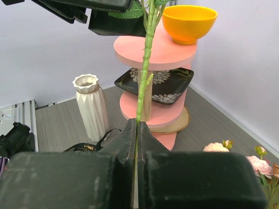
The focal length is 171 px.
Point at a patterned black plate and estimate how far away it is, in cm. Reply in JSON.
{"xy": [167, 80], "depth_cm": 53.1}
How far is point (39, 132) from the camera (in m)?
0.646
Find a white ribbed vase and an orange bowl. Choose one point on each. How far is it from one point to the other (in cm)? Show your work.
White ribbed vase: at (89, 109), depth ≈ 50.1 cm
Orange bowl: at (189, 21), depth ≈ 30.5 cm
Offset in the image plane ≈ 28.8 cm
Depth offset = 50.1 - 30.5 = 19.6 cm
Straight-line distance = √(offset in the image plane² + depth offset²) = √(28.8² + 19.6²) = 34.8 cm
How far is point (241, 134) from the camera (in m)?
0.625
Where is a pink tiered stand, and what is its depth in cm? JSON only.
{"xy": [155, 52], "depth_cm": 33.7}
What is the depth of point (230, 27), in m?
0.603
